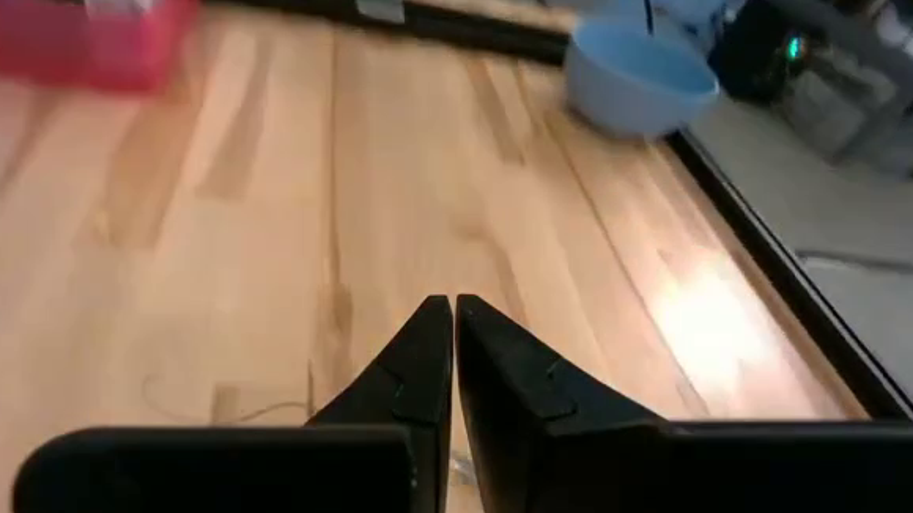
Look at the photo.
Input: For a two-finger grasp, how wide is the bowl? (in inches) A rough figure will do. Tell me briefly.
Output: Maybe 5 in.
